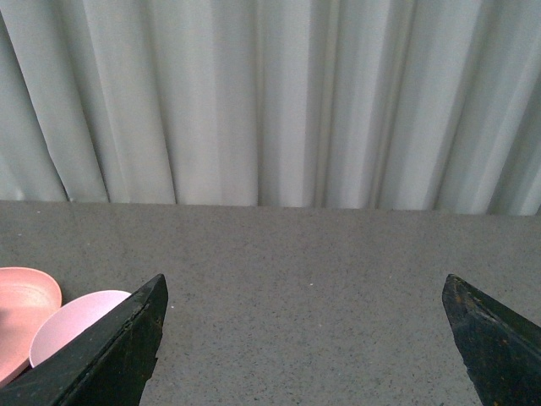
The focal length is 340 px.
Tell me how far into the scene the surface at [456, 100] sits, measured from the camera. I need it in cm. Looks like 60.3 cm.
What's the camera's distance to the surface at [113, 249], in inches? Looks like 22.8 in.
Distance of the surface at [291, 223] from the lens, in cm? 65.8 cm or so.
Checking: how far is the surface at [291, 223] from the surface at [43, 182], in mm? 514 mm
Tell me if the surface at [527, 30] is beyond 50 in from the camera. nope
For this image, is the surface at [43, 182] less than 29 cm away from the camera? nope
